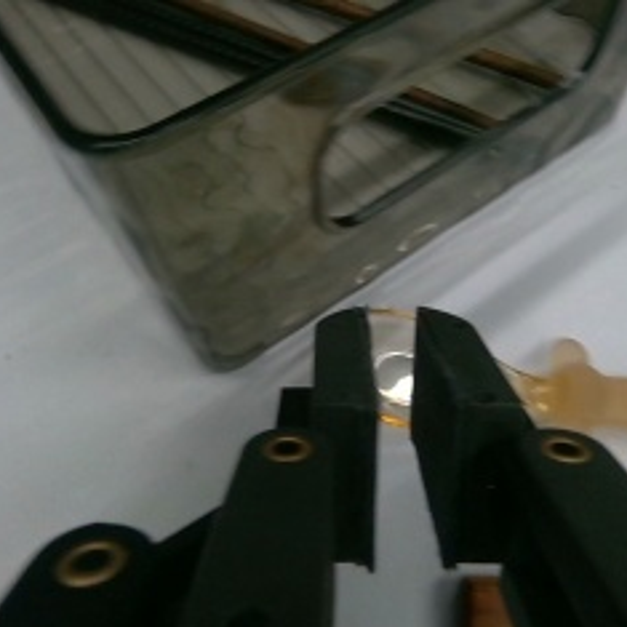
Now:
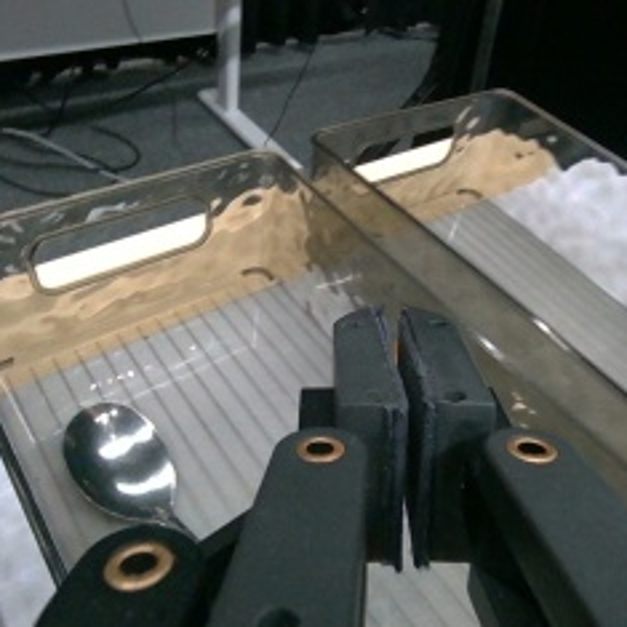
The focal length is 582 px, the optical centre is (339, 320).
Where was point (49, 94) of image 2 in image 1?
out of view
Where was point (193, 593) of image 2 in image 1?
on the gripper
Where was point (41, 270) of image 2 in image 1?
out of view
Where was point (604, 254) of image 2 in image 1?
out of view
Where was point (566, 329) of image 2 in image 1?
out of view
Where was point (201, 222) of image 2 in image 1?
out of view
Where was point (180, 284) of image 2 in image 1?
out of view
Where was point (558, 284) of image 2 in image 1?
out of view
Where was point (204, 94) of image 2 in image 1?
out of view
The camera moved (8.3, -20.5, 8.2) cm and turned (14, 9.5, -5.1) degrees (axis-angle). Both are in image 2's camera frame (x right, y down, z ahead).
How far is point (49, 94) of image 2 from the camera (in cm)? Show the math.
Same point in image 1: out of view, so can't triangulate
Depth by eye: about 166.9 cm
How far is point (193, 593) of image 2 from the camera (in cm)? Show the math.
Same point in image 1: it moves with the camera, so can't triangulate
Depth by eye: about 5.3 cm
